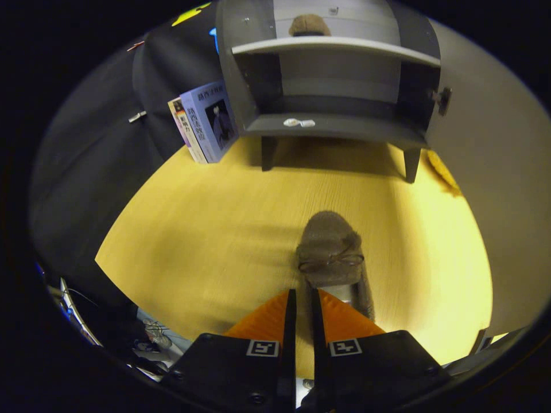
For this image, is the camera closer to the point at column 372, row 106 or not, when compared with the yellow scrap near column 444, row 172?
no
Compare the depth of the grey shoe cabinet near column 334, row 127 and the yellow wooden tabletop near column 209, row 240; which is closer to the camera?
grey shoe cabinet
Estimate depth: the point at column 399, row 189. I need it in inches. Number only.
12.6
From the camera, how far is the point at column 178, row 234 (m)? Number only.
0.347
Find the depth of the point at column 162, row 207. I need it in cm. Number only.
40.9
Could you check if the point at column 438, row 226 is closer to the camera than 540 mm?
yes
